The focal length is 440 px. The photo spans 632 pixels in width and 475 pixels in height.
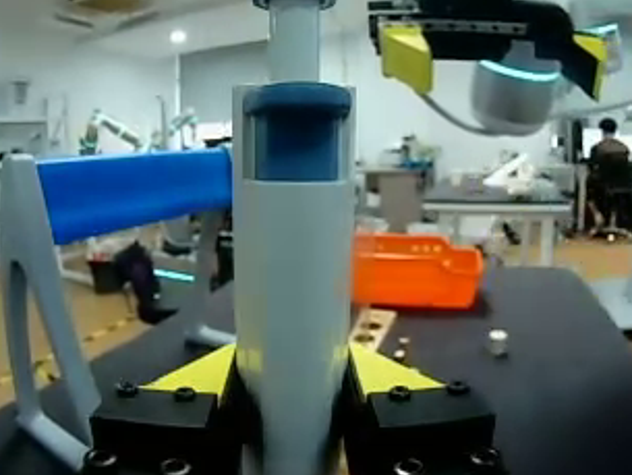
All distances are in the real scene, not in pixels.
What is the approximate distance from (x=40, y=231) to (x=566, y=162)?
217.84 inches

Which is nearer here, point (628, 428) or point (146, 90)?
point (628, 428)

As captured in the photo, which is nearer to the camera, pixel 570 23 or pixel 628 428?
pixel 570 23

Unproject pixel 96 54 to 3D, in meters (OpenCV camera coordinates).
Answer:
(-2.842, -2.306, 4.830)

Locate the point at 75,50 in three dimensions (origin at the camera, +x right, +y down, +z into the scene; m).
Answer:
(-2.987, -2.256, 4.521)

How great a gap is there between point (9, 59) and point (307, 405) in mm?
5330

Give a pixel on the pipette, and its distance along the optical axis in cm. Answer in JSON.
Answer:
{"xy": [293, 310], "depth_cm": 9.0}

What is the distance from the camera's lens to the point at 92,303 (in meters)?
2.791

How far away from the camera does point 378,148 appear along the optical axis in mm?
5433

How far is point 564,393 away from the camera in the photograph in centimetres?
41.8

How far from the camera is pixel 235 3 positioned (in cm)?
400.2

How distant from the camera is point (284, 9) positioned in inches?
2.90

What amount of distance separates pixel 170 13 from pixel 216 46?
1.588 metres

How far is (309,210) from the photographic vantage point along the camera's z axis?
8.6 centimetres

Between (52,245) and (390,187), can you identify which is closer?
(52,245)

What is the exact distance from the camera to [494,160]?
5.072 metres

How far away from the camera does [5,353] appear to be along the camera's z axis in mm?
1910

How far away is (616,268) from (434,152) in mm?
2254
